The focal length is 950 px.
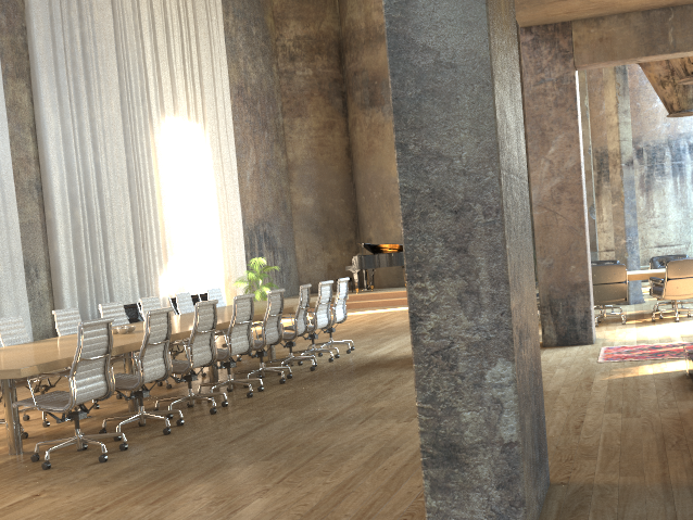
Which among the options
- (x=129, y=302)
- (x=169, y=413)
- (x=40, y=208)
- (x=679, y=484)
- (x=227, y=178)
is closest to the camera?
(x=679, y=484)

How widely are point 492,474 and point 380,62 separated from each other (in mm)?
22831

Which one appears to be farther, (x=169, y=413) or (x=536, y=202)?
(x=536, y=202)

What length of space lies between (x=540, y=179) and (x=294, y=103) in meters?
16.3

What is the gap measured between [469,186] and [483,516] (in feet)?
4.68

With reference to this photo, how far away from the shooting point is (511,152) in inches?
174

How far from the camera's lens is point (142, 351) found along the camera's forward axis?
772 cm

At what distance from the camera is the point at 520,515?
13.2ft

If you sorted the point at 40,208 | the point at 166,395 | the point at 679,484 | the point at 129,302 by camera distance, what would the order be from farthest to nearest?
the point at 129,302, the point at 40,208, the point at 166,395, the point at 679,484

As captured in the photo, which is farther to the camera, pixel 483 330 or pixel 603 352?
pixel 603 352

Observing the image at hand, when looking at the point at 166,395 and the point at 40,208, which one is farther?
the point at 40,208

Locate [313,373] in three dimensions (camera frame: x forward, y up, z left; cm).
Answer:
(1098, -132, 38)

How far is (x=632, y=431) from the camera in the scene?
6198 millimetres

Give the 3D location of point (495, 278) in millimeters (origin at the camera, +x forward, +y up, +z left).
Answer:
(4020, -79, -633)

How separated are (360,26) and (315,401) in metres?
19.2

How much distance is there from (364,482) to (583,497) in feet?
4.42

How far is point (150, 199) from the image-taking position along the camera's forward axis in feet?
61.5

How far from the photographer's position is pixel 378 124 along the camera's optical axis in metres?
26.2

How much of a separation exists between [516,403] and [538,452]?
73 cm

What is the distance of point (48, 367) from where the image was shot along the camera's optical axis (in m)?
6.76

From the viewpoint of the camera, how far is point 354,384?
383 inches

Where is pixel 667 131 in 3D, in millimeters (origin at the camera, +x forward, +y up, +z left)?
(23819, 3205, -8043)

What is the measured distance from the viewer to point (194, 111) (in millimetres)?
21182
